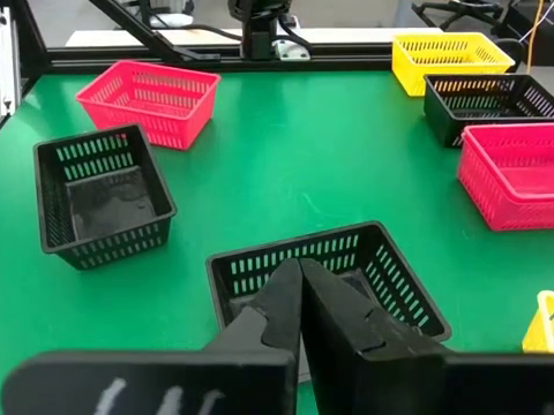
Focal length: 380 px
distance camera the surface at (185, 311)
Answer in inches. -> 12.1 in
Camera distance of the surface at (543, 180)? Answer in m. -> 0.438 m
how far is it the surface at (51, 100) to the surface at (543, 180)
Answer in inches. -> 25.5 in
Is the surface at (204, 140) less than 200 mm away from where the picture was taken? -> no
